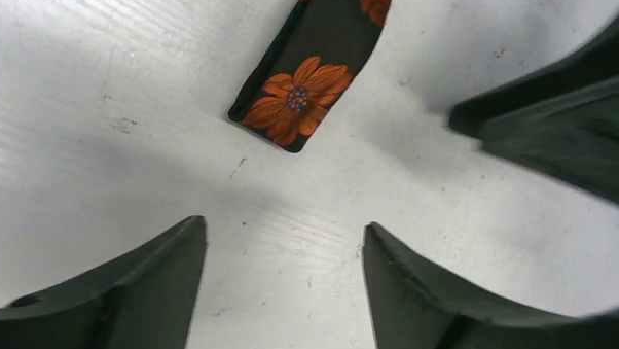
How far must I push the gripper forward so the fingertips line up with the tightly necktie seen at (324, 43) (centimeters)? 6.1 centimeters.
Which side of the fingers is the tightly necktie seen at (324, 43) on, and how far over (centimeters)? Right by 1.5 centimeters.
